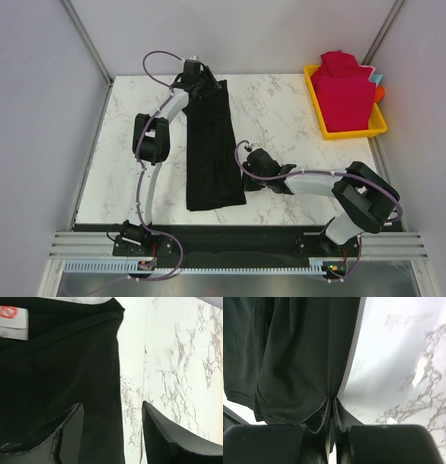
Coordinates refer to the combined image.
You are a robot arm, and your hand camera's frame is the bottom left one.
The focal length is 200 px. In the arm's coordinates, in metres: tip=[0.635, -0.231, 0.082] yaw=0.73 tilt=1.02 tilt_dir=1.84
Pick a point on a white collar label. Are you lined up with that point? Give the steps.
White collar label: pixel (4, 320)
Spot straight below the gripper: (81, 401)
Error right in the image ≈ -0.064 m
Error up in the image ≈ 0.068 m
Image right, in the arm's axes = (cos(yaw), sin(yaw)) = (cos(0.73), sin(0.73)) = (0.745, 0.667)
Image up, in the arm's axes = (-sin(yaw), cos(yaw)) = (-0.667, 0.745)
Move = error right × image right + error up × image up = -0.064 × (0.745, 0.667) + 0.068 × (-0.667, 0.745) = (-0.093, 0.008) m
New position = tip + move = (0.635, -0.231) + (-0.093, 0.008) = (0.542, -0.223) m
Distance to move = √((-0.093)² + 0.008²) = 0.093 m
Lined up (within 0.02 m)? 0.093 ≥ 0.02, so no
